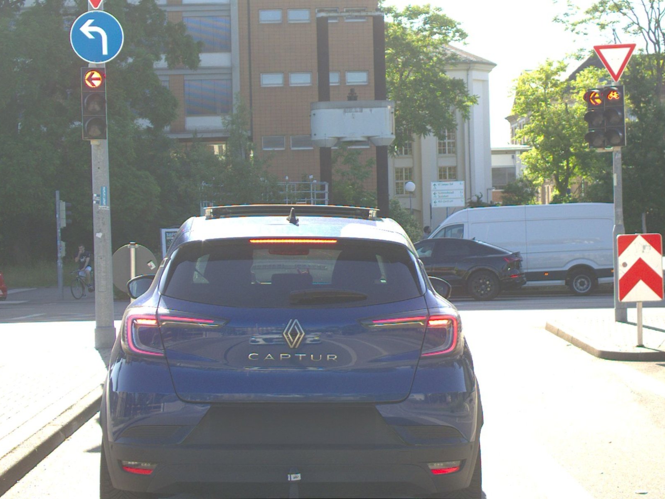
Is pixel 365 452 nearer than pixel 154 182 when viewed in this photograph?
Yes

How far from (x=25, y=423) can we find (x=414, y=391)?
4646 millimetres

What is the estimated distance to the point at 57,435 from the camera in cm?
956

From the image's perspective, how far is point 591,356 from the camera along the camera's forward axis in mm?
16355

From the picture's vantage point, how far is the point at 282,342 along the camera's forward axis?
6.19 m

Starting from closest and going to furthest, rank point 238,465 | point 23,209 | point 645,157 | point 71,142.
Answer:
1. point 238,465
2. point 645,157
3. point 23,209
4. point 71,142

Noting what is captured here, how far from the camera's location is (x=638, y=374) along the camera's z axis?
47.1 feet

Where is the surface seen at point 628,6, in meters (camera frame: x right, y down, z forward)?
(14.93, -12.18, 71.77)

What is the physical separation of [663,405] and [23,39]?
143ft

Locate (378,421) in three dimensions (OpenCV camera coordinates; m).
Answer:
(0.20, 0.74, 6.19)

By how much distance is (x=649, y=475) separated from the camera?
8774 millimetres

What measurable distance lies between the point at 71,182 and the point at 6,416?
1786 inches

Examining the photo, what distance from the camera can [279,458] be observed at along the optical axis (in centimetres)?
612

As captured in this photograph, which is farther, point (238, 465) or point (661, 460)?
point (661, 460)

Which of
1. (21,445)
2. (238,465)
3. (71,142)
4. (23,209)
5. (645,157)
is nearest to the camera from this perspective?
(238,465)

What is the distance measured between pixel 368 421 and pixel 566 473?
2.93 metres

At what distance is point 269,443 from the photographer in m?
6.24

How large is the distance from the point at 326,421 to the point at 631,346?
34.7 ft

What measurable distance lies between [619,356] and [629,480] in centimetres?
715

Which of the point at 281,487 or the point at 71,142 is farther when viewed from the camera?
the point at 71,142

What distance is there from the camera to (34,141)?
53807 millimetres

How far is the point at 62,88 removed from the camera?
61.8 meters

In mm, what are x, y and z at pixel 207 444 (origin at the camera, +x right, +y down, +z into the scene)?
(-536, 832, 6108)
